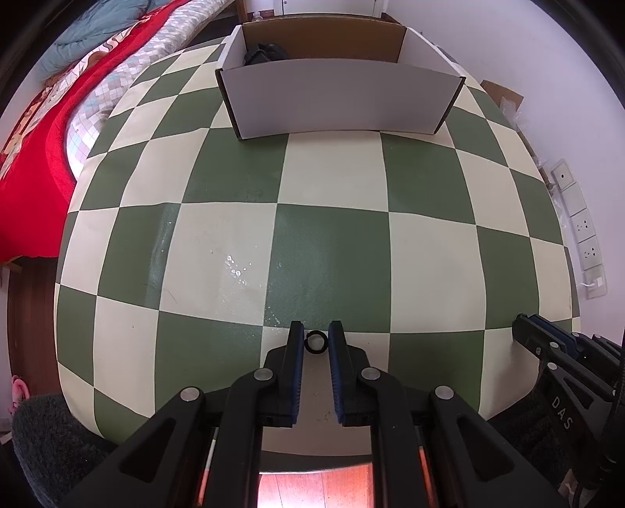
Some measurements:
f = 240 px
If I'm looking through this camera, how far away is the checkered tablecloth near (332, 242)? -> 0.152 m
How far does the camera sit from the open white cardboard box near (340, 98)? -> 0.144 m
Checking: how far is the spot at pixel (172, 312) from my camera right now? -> 0.138 m
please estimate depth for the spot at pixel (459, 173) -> 0.171 m
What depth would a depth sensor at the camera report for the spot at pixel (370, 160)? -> 0.170 m
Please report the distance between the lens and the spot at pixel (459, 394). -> 0.125 m
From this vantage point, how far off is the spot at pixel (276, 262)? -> 0.148 m
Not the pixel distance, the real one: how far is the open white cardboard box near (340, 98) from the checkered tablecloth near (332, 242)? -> 0.108 m
